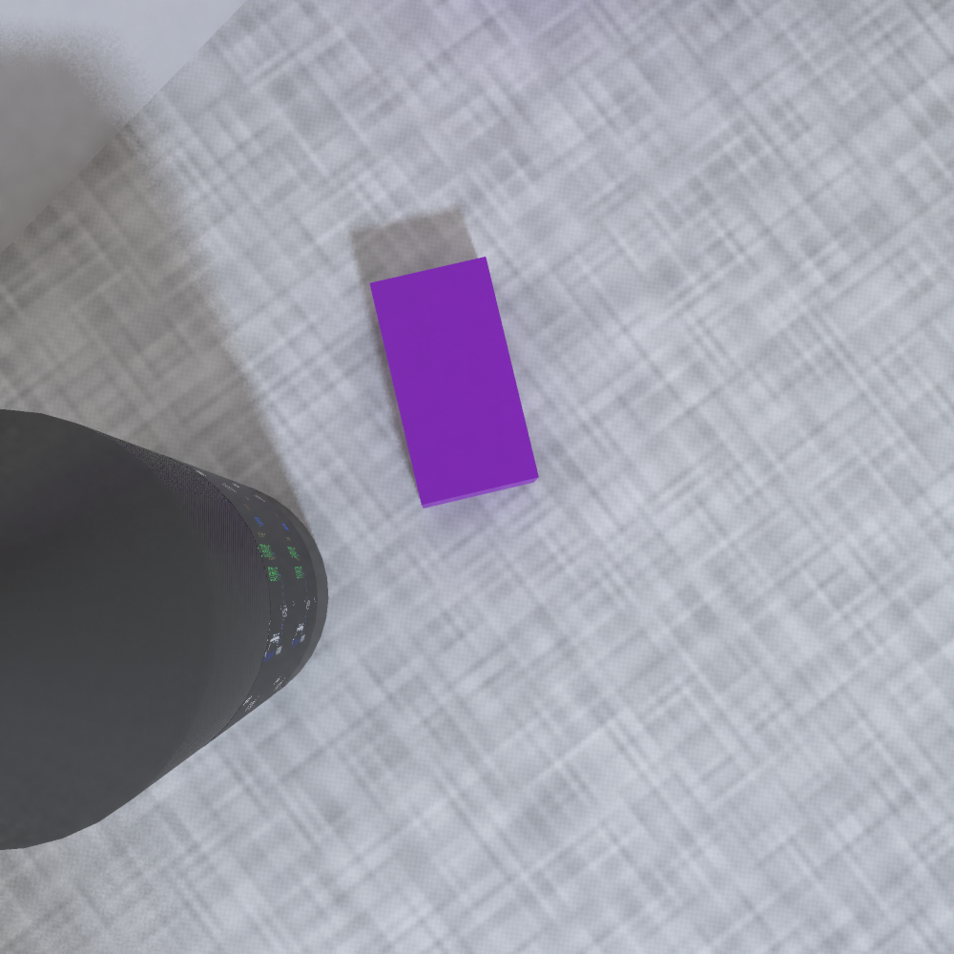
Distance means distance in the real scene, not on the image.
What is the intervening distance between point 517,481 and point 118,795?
23.7 cm

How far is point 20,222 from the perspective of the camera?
48.7cm

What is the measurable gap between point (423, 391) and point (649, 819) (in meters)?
0.184

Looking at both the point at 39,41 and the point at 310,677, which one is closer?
the point at 39,41

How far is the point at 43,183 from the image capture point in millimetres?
479

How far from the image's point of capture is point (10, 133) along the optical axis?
0.433 metres

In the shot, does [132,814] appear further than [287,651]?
Yes

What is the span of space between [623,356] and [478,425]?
7.2 centimetres

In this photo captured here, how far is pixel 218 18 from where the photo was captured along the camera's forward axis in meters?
0.494

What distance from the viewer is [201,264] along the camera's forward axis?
19.46 inches

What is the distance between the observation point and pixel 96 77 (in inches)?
17.81

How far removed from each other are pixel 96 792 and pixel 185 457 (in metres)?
0.259

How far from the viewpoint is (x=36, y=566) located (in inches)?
8.55

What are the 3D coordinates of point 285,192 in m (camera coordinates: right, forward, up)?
(-0.075, 0.497, 0.112)

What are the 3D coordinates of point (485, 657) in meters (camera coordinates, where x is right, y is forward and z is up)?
(0.003, 0.486, -0.069)

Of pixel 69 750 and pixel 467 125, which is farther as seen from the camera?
pixel 467 125

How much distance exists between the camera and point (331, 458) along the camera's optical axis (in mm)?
490
